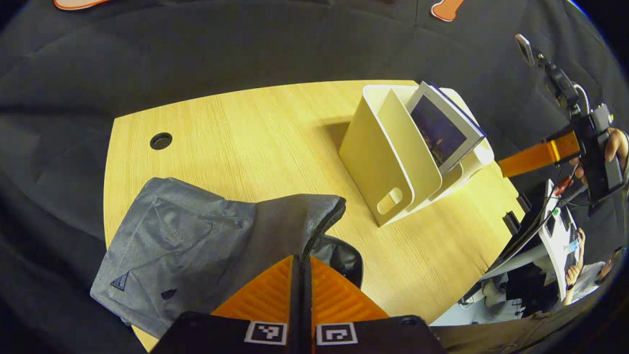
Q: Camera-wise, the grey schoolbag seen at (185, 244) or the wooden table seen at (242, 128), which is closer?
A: The grey schoolbag
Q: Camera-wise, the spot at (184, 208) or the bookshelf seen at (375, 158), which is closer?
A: The spot at (184, 208)
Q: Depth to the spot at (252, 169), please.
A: Approx. 47.4 cm
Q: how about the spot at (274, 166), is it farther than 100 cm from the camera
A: No
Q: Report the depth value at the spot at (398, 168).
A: Approx. 36.7 cm
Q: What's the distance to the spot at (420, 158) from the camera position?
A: Approx. 41.5 cm
